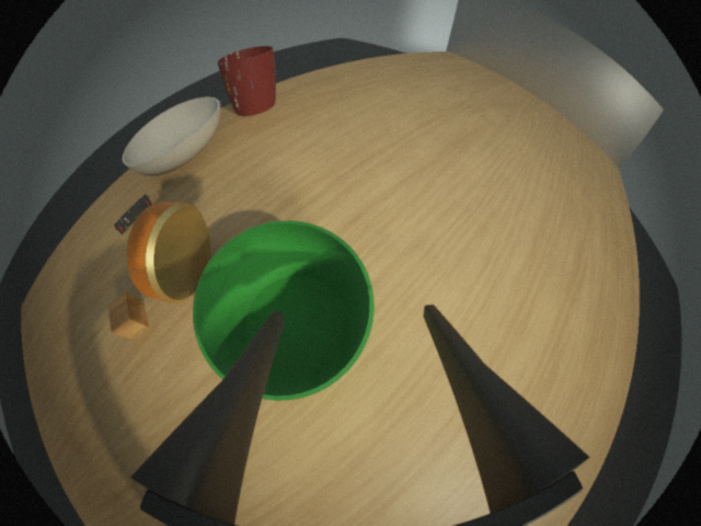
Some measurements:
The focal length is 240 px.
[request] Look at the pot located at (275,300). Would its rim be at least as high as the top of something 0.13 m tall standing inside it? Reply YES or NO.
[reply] NO
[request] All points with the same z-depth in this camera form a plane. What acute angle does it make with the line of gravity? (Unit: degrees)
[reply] 63 degrees
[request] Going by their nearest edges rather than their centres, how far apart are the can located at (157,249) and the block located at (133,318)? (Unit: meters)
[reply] 0.03 m
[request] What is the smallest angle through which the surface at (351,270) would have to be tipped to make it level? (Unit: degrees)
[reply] 87 degrees
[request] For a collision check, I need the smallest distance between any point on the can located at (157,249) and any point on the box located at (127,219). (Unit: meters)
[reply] 0.12 m
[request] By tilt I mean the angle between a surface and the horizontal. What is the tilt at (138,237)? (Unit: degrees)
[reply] 14 degrees
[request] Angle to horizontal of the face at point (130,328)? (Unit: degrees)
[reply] 90 degrees
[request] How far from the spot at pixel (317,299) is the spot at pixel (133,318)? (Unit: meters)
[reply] 0.18 m
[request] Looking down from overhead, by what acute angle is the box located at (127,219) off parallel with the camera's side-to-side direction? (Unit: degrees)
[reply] 49 degrees
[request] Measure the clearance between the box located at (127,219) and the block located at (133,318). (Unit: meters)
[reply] 0.12 m
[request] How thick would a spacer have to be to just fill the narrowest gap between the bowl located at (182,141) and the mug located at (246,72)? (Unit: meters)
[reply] 0.03 m
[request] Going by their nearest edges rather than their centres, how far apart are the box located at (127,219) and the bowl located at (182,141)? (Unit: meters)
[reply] 0.03 m
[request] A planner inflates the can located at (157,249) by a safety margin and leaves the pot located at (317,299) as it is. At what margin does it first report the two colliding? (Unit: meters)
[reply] 0.04 m
